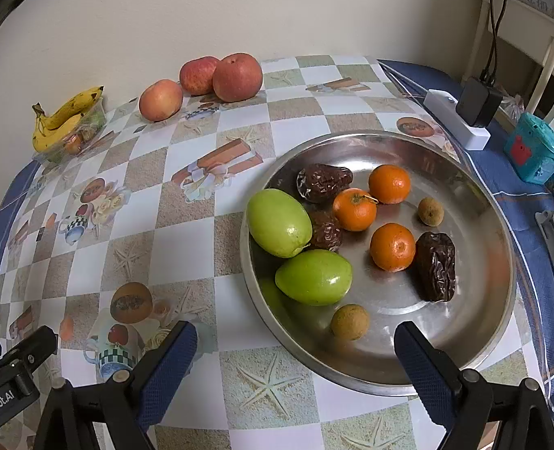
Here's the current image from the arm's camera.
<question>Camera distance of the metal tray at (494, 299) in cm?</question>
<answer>13.5 centimeters</answer>
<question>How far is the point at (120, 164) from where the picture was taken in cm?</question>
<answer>29.5 centimeters</answer>
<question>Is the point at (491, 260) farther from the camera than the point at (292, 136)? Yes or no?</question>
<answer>No</answer>
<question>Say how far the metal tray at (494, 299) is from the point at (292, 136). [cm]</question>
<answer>25.6 centimeters</answer>
